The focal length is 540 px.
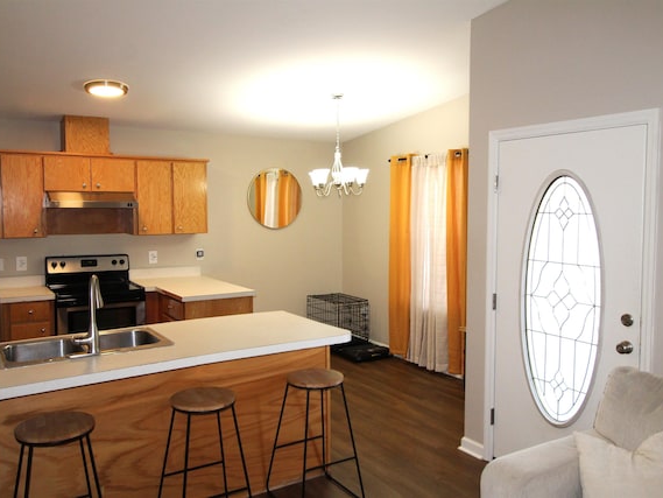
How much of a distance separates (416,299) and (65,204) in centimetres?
339

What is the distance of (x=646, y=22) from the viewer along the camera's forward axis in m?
2.51

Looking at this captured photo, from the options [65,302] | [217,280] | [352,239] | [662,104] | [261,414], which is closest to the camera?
[662,104]

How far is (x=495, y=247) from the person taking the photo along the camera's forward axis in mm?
3297

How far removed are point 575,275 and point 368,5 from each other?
1821 mm

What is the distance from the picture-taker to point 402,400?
14.7 feet

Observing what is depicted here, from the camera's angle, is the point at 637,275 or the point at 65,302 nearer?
the point at 637,275

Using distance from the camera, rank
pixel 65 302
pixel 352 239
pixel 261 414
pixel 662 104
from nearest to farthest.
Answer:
pixel 662 104 → pixel 261 414 → pixel 65 302 → pixel 352 239

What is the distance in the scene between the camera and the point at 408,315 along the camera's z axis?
5588mm

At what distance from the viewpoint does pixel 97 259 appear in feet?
17.4

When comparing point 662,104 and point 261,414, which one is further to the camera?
point 261,414

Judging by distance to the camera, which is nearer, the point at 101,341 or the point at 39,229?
the point at 101,341

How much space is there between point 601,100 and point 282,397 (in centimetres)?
225

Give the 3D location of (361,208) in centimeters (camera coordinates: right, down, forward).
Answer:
(36, -48, 642)

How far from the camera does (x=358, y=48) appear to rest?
354cm

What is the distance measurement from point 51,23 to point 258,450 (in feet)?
8.47

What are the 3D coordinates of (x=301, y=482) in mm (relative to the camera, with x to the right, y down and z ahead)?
(-173, 1325, 3088)

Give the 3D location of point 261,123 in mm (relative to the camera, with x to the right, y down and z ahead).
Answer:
(-709, -1276, 5500)

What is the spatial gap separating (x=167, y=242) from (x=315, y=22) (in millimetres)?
3296

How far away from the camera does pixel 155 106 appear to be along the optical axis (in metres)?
4.74

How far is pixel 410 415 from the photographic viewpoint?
4160 millimetres

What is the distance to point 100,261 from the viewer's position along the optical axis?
531cm

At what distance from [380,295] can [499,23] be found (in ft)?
11.5
